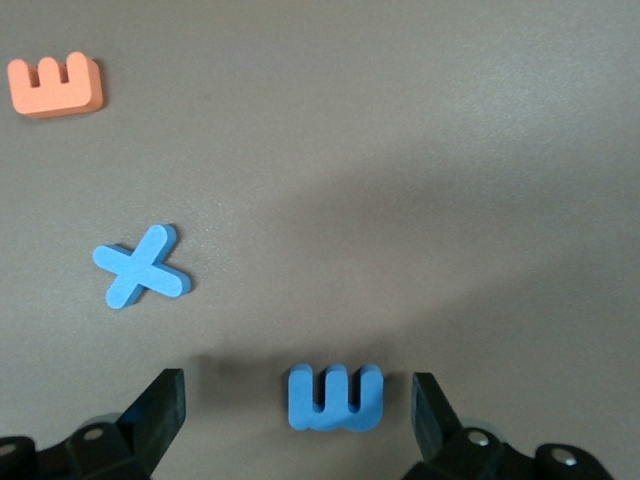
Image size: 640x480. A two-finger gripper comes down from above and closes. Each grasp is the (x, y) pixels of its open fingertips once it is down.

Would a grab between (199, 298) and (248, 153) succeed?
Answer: No

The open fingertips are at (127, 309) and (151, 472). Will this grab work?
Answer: No

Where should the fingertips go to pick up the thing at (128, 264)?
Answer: [[116, 210], [177, 326]]

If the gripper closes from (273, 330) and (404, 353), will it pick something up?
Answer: No

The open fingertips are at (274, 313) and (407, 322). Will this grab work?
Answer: No

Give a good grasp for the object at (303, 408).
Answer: [[335, 336], [335, 448]]

